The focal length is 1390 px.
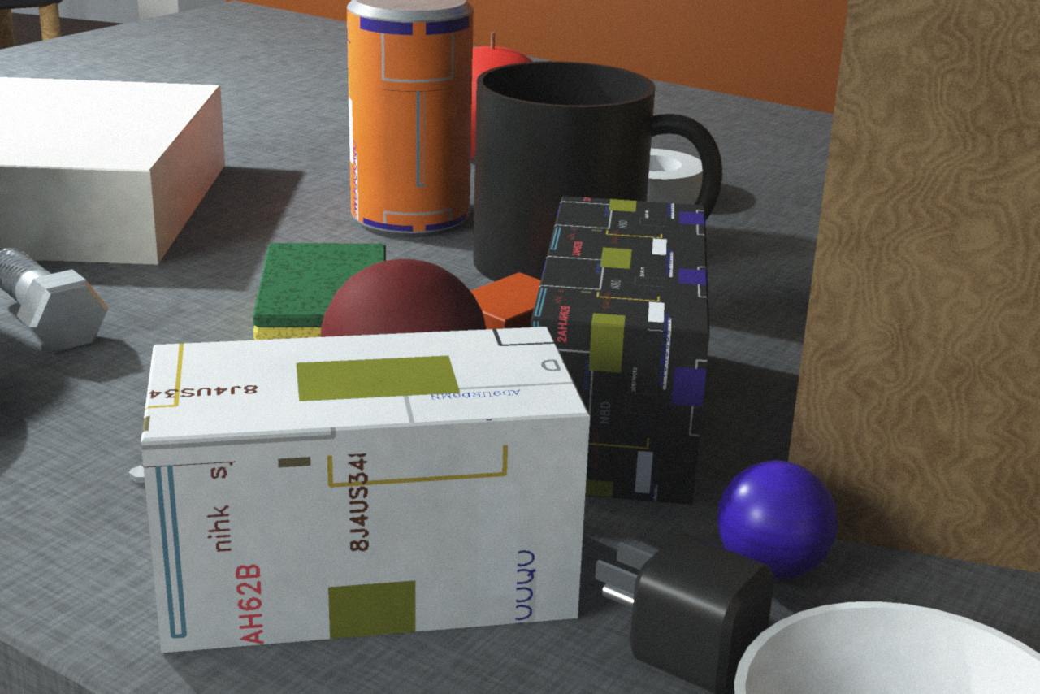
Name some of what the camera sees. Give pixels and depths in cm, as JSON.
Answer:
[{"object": "bolt", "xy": [52, 302], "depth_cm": 59.9}, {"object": "box", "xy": [362, 486], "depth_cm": 41.2}]

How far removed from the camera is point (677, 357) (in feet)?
1.602

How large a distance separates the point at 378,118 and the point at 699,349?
30.0 centimetres

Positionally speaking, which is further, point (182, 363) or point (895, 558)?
point (895, 558)

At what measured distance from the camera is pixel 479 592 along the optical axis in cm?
43.6

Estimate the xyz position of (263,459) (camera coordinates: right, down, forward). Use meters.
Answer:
(-0.074, 0.033, 0.402)

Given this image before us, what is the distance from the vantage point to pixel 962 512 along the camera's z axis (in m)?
0.479

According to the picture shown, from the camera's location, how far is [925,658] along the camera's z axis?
41.4cm

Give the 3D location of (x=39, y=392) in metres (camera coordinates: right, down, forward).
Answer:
(-0.200, 0.019, 0.578)

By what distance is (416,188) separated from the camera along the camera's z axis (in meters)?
0.738

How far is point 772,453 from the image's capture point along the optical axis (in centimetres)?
55.1

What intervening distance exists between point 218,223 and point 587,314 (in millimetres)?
336

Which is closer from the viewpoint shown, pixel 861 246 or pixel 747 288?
pixel 861 246

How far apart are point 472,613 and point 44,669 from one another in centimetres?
13.1

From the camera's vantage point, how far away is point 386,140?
0.728 m

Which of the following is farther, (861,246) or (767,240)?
(767,240)

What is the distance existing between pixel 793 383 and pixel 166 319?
0.944ft

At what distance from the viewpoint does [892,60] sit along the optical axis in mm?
424
